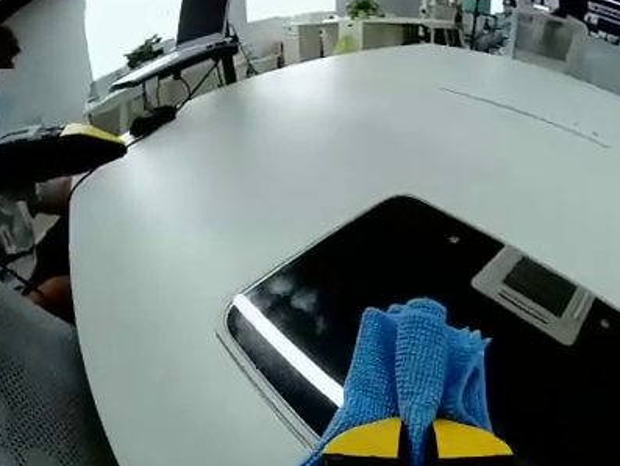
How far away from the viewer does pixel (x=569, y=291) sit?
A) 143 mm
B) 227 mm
A

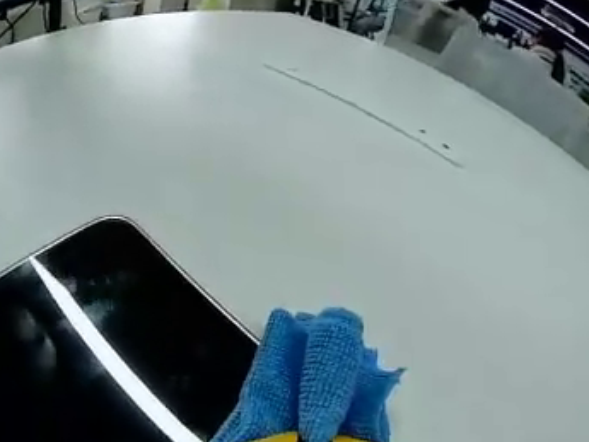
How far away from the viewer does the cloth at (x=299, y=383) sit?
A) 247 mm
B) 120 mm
B

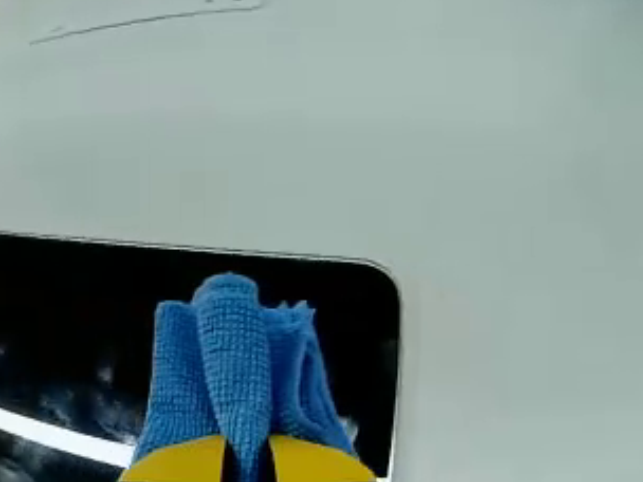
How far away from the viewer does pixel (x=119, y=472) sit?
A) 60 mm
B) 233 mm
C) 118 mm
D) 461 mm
C

